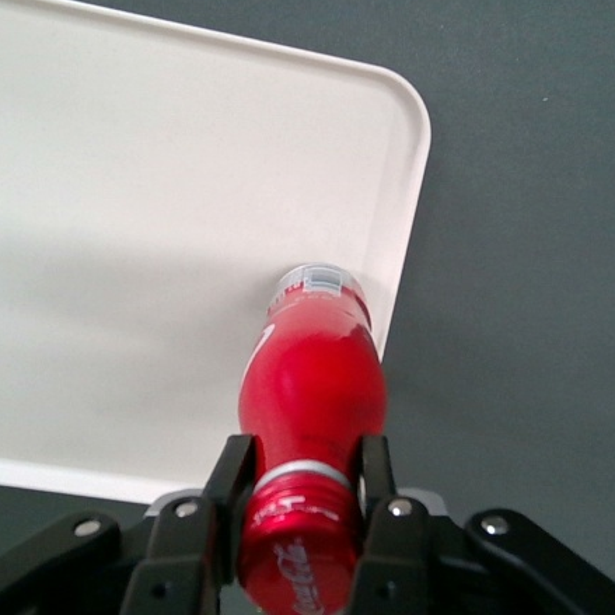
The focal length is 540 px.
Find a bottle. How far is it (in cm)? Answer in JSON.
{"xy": [314, 394], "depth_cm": 15.9}
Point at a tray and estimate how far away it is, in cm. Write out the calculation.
Position in the image: (108, 180)
Endpoints: (59, 491), (161, 22)
Apparent size = √((161 - 59)² + (491 - 22)²) = 480 px
Real size ≈ 26.3 cm
Distance = focal length · real size / apparent size = 540 · 26.3 / 480 = 29.6 cm
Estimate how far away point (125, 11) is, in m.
0.251
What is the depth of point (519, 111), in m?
0.275
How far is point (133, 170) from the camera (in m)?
0.271
